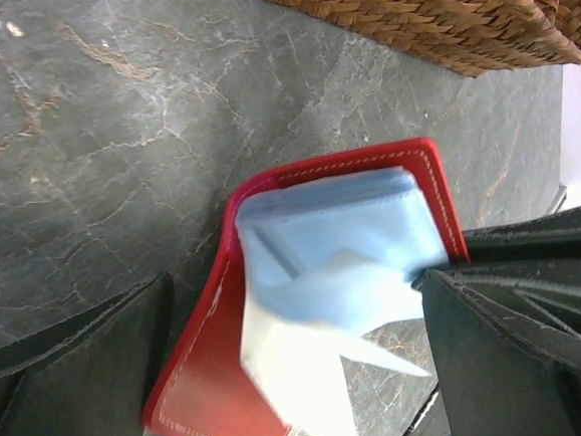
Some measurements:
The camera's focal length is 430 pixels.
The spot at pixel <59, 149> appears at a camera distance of 123 mm.
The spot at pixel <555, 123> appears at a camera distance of 547 mm.
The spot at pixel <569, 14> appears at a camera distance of 273 mm.
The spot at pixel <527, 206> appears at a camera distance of 499 mm.
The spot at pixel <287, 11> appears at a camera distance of 182 mm.
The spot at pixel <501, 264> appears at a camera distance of 159 mm.
